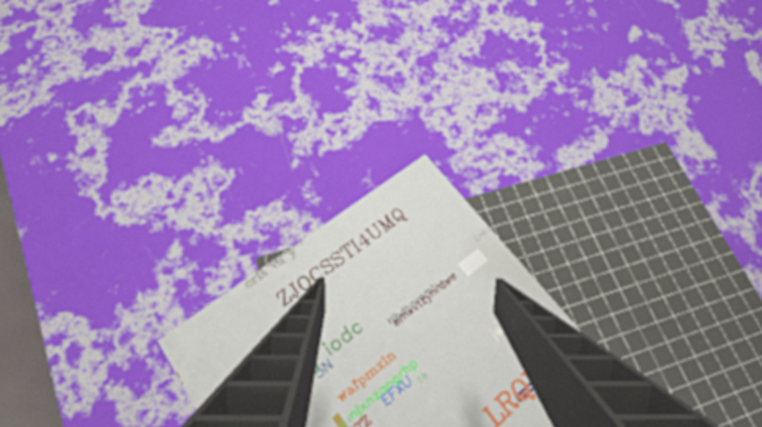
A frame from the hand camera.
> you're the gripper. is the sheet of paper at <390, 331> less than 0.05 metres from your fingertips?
No.
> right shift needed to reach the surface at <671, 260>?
Yes.
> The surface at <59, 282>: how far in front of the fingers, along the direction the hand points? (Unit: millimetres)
95
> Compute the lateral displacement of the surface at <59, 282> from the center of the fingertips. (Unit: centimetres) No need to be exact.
21 left
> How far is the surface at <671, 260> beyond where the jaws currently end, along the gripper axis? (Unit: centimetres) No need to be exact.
11
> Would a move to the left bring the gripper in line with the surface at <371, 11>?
Yes.
